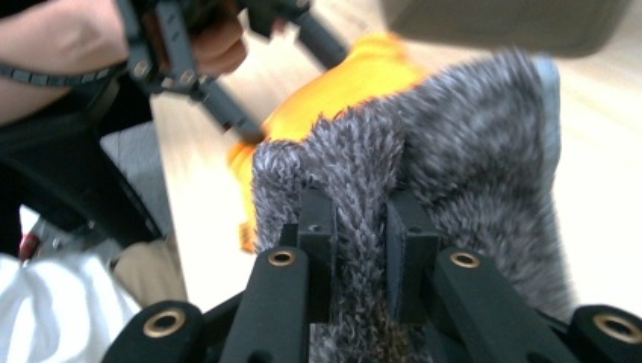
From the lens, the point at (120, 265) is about 348 mm away.
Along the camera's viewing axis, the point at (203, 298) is 221 mm out.
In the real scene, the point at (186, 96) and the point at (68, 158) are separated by 320 mm, point to point.
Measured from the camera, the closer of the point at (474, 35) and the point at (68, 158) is the point at (474, 35).
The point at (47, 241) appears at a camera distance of 1272 mm.
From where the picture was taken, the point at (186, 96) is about 168 mm away.
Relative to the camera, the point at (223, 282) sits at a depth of 225 mm.
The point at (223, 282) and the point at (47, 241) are 1455 mm apart.
